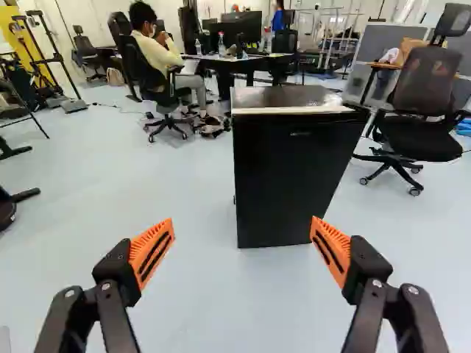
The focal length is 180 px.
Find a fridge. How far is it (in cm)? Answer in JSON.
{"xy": [294, 177], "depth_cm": 72.6}
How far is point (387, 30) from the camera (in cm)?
241.3
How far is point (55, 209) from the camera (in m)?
1.330
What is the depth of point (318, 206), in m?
0.855
